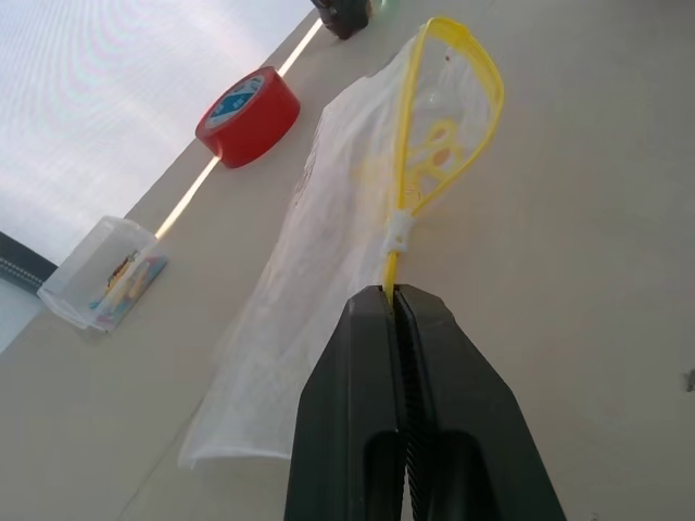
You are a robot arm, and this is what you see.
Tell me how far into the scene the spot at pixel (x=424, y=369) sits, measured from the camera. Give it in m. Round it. Maybe 0.07 m.
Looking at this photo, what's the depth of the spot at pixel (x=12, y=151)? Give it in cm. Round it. Estimated at 67 cm.
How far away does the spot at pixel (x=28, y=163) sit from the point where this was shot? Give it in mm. The camera is 691 mm from the spot at pixel (x=28, y=163).
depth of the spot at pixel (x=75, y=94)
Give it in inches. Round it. Approximately 28 in.
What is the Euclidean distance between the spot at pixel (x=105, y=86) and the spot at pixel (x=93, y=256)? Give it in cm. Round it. 43 cm or so.
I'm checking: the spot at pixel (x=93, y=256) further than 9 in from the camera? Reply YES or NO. YES
